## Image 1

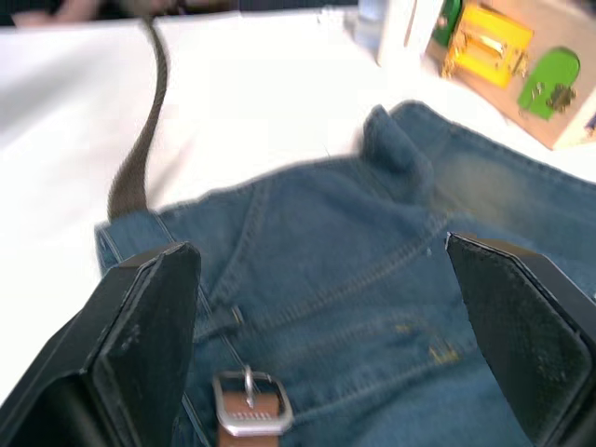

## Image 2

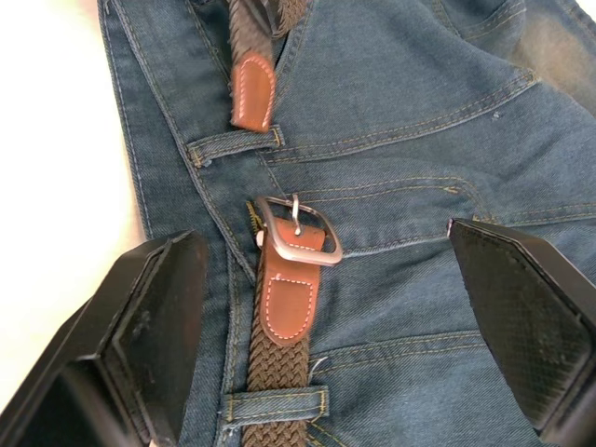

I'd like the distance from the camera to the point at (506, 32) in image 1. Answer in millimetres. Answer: Around 355mm
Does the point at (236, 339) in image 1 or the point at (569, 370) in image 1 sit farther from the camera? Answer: The point at (236, 339) in image 1
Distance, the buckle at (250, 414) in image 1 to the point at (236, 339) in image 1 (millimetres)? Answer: Around 48mm
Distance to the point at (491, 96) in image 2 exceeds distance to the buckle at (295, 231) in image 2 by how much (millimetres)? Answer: Around 100mm
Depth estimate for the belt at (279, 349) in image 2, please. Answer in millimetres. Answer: Around 146mm
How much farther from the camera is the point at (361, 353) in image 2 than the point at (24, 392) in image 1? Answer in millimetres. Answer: 115mm
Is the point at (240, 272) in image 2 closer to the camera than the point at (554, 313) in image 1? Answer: No
